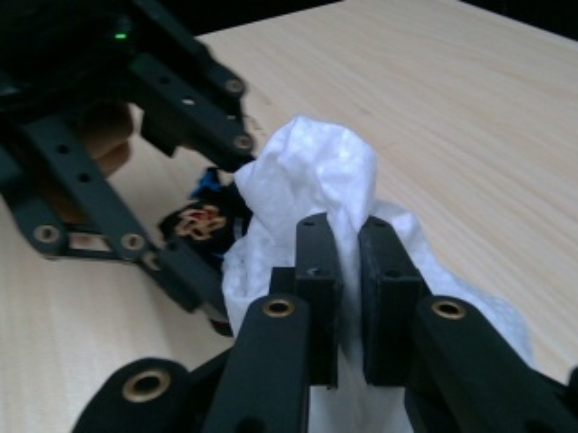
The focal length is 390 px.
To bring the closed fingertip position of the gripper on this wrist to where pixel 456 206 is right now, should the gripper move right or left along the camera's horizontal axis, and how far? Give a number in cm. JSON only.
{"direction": "right", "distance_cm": 8.6}

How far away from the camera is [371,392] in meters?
0.087

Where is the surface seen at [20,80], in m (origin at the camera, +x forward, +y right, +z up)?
(0.112, -0.075, 0.038)

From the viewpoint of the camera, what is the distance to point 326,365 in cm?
7.7

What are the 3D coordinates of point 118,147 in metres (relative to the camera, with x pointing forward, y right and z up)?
(0.175, -0.075, 0.031)

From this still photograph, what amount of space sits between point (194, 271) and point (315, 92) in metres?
0.243

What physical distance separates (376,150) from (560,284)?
0.444 ft

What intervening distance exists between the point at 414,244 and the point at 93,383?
146mm

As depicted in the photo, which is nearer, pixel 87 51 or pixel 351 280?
pixel 351 280

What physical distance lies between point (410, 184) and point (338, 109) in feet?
0.328

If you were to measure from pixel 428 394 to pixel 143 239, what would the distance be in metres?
0.090

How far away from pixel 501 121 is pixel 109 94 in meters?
0.269

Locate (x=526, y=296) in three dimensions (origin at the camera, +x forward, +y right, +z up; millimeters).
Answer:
(183, 114, -38)

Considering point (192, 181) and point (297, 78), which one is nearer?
point (192, 181)

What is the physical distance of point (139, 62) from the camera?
5.21 inches

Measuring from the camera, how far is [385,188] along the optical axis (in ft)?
0.795

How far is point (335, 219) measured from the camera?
101mm

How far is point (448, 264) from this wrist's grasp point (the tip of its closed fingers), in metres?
0.113

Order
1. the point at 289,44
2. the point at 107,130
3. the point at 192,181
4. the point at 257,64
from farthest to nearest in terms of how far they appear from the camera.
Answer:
the point at 289,44 → the point at 257,64 → the point at 192,181 → the point at 107,130

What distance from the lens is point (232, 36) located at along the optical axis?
1.392 feet

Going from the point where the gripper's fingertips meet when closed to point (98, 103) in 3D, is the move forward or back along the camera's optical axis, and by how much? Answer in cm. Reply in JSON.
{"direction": "forward", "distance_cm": 2.5}

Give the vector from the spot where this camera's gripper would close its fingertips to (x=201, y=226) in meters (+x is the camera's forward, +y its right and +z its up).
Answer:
(0.028, -0.043, 0.003)

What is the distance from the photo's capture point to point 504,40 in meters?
0.387

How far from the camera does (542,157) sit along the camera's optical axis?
0.255 meters

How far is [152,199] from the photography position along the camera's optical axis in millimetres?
246

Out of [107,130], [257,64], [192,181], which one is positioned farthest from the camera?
[257,64]
